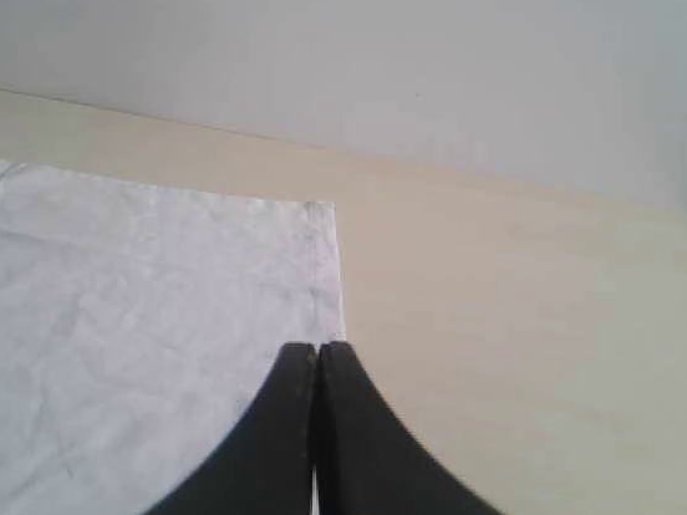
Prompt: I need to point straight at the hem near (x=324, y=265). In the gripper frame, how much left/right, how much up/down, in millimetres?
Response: Right: 9 millimeters, down: 124 millimeters.

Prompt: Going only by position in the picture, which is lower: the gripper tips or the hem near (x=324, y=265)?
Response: The gripper tips.

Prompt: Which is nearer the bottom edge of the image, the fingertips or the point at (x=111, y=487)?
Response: The point at (x=111, y=487).

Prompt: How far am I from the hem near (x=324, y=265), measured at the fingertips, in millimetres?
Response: Roughly 346 millimeters.

